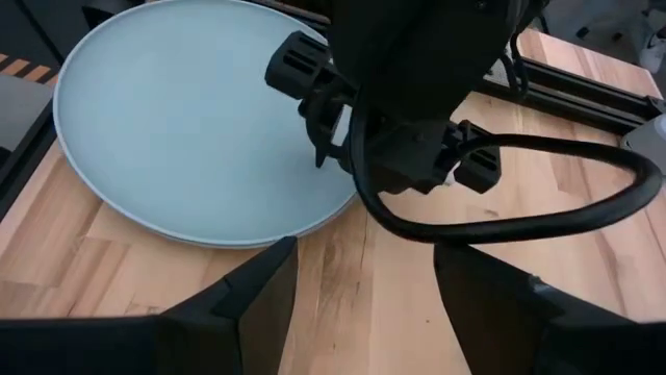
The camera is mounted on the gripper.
Calculate the tool-frame translation, excluding approach, that aligns the gripper with the pale plate at (178, 124). Roughly is fine. -> left by 0.15 m, then up by 0.00 m
In gripper-forward terms, how far away is the pale plate at (178, 124) from the tips? Roughly is fine. -> 0.20 m
